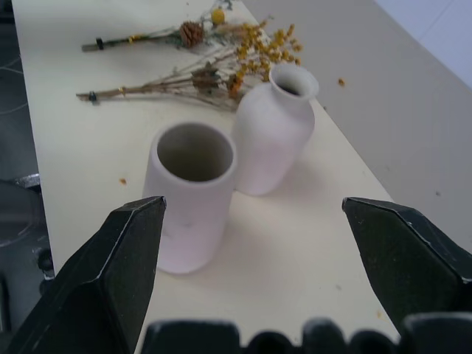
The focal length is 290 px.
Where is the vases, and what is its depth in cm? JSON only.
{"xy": [191, 187], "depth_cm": 17.4}
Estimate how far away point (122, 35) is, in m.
0.456
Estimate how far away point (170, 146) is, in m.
0.203
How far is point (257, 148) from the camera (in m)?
0.283
